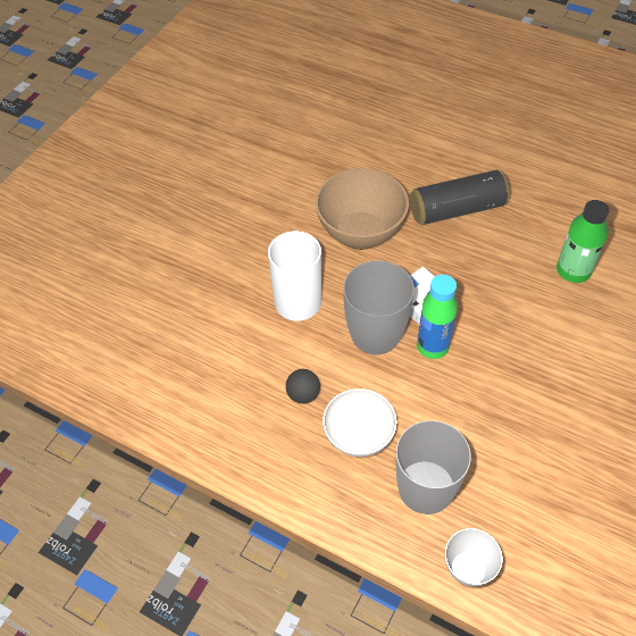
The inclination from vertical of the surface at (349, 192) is 27 degrees.
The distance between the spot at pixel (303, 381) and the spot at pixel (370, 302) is 16 centimeters.
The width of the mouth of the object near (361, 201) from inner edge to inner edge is 12 centimeters.
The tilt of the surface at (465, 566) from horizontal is 0 degrees.
